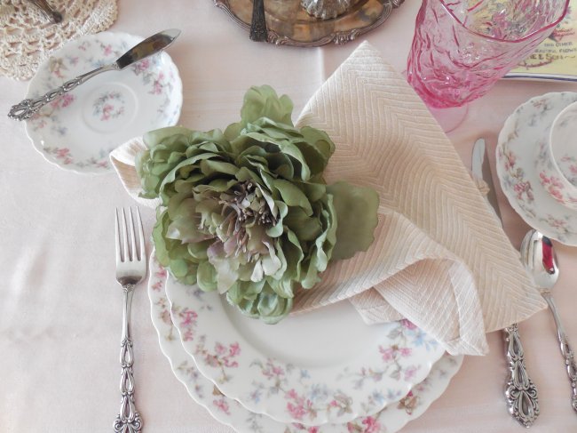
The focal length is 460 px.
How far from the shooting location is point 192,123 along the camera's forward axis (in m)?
0.52

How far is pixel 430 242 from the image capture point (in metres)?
0.34

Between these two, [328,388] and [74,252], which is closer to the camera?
[328,388]

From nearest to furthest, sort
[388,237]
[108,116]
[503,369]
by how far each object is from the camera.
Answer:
[388,237] < [503,369] < [108,116]

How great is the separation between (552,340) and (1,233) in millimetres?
559

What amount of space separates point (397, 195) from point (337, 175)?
2.1 inches

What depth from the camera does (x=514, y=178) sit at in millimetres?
476

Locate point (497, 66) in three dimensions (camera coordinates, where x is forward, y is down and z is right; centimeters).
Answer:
(43, -14, 19)

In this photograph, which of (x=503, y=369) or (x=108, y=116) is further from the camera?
(x=108, y=116)

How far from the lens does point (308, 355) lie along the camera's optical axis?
389 millimetres

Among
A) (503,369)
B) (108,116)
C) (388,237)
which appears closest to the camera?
(388,237)

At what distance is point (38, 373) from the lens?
0.42 metres

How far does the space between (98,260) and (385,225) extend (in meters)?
0.29

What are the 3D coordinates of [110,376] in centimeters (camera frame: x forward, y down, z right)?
(42, 15, -16)

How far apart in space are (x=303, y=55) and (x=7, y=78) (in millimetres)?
348

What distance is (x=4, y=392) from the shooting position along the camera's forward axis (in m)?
0.42

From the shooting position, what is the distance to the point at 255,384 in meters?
0.37

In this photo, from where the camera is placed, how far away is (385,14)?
1.83 ft

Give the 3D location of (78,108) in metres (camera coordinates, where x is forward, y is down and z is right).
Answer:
(0.53, -0.12, -0.24)

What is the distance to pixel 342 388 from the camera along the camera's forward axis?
374 millimetres

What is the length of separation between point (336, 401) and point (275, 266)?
13cm

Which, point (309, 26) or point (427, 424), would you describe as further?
point (309, 26)

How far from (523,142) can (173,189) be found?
38cm
